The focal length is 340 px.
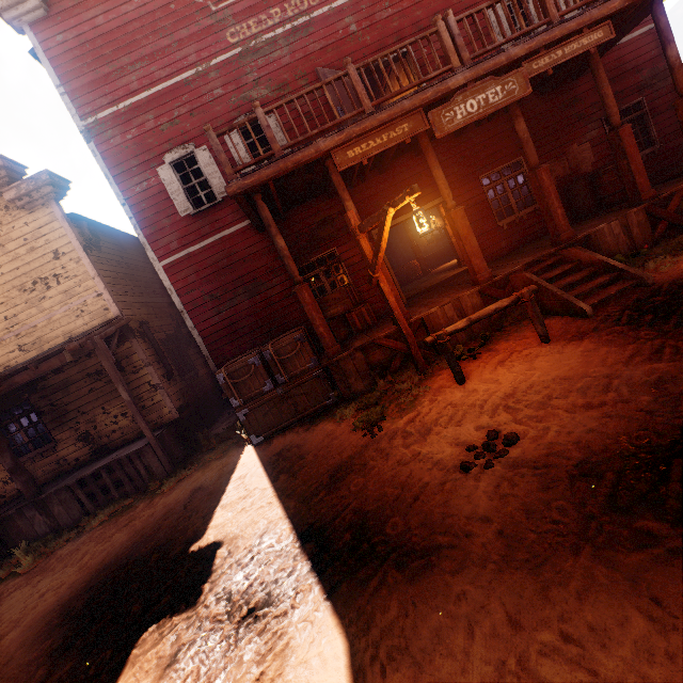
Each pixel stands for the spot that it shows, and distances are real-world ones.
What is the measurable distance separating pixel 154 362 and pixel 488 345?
892 cm

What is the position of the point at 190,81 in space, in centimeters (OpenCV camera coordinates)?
(-399, -687, 903)

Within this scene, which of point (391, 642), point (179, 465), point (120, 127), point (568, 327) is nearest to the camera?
point (391, 642)

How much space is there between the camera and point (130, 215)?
9.23 metres

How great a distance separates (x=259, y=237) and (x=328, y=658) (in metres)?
9.13

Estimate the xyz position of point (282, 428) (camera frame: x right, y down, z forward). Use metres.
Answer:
(-1.29, 1.89, 7.41)

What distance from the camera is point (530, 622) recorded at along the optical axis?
1.96m

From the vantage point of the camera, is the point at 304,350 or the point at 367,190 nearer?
the point at 304,350

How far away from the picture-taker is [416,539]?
2906mm

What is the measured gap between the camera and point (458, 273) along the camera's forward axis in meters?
11.4

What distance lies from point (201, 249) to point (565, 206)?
10661 mm

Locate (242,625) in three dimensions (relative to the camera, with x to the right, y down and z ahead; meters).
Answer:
(-0.84, 2.43, 2.91)

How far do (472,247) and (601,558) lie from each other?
6.26 metres

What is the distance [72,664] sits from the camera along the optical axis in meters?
3.46

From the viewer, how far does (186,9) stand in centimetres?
885

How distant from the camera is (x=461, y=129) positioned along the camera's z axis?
9.27m

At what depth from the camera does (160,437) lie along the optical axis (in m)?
8.50

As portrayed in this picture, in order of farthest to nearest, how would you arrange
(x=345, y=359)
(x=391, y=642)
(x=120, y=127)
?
(x=120, y=127) → (x=345, y=359) → (x=391, y=642)

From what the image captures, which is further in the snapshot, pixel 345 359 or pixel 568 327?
pixel 345 359

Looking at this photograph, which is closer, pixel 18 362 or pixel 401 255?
pixel 18 362

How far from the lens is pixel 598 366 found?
13.5 feet

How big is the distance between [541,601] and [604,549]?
532mm

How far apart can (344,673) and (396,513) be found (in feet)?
4.43
